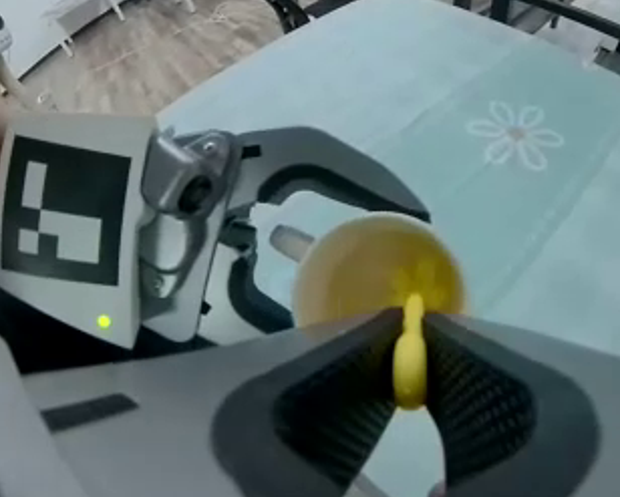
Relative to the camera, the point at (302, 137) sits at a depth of 16 centimetres.
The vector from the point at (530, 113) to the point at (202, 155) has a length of 50 centimetres.
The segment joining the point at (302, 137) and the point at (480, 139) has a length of 36 centimetres.
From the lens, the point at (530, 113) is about 37 centimetres away.
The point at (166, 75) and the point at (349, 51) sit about 248 centimetres from each other.
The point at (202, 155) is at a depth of 14 centimetres.
